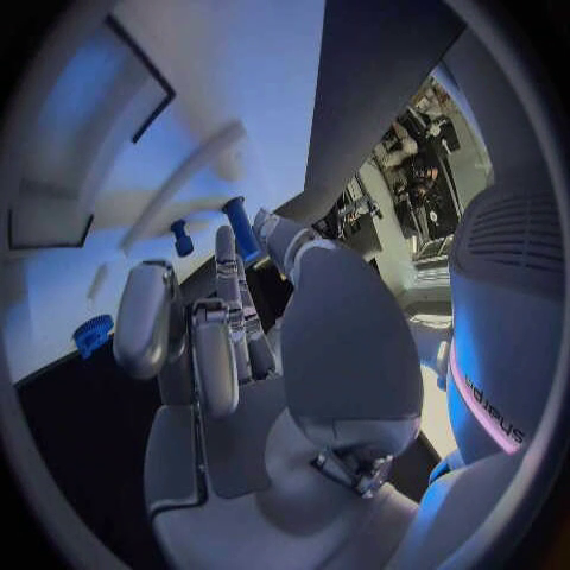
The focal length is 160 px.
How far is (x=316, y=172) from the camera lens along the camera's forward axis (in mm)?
191

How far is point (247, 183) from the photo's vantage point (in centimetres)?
12.2

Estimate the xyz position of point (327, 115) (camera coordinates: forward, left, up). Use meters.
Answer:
(0.095, -0.036, 0.105)

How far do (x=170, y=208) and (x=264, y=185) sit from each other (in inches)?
3.54

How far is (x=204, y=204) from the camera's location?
0.11 m

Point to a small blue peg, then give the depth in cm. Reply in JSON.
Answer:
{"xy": [240, 227], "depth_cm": 12.2}

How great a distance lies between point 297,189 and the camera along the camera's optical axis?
205 mm

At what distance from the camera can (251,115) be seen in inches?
2.63

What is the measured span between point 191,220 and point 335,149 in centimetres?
16.4

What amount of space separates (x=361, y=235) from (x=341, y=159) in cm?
142.6

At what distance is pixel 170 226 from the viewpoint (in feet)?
0.32

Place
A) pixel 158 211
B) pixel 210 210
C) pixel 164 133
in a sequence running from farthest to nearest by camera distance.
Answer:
1. pixel 210 210
2. pixel 158 211
3. pixel 164 133

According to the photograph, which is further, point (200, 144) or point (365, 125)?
point (365, 125)

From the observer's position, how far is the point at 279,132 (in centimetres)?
9.0

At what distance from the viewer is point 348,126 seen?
121 mm

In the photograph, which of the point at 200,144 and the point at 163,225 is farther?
the point at 163,225

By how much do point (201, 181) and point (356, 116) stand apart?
14.6 centimetres

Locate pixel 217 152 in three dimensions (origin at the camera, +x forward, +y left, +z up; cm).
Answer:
(7.5, 3.6, 6.0)
